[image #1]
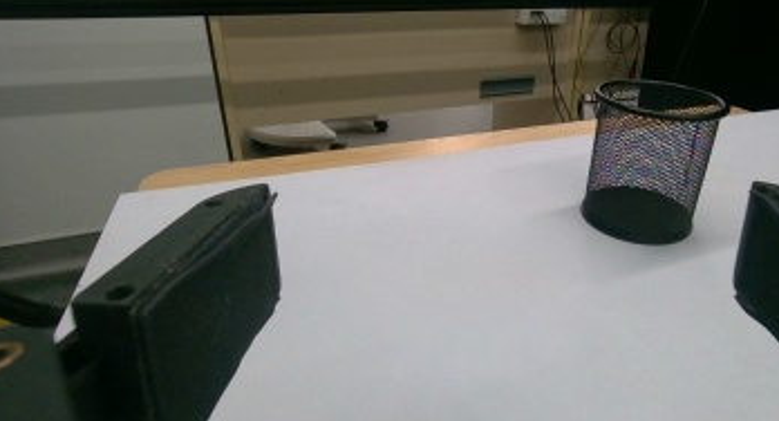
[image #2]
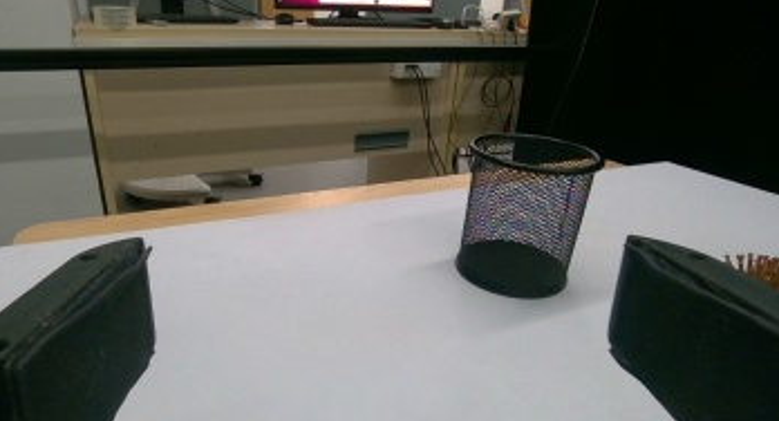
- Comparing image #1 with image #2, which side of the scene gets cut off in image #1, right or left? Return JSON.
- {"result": "right"}
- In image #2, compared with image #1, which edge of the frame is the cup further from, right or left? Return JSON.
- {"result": "right"}
